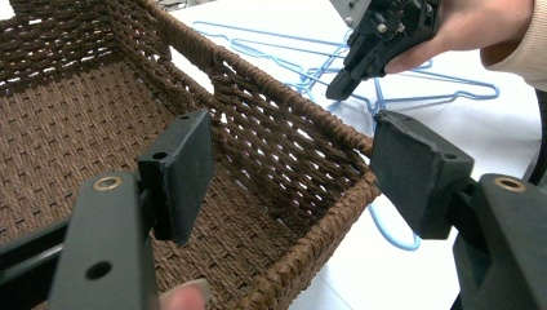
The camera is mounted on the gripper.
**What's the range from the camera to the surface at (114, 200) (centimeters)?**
It's about 6.7 cm away.

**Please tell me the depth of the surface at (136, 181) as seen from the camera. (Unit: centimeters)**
7.6 cm or so.

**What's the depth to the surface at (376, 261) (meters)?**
Looks like 0.219 m.

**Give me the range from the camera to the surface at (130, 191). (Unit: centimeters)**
Looks like 7.0 cm.

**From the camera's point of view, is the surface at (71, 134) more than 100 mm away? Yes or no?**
Yes

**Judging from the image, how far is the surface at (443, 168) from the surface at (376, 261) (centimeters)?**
They're about 16.9 cm apart.

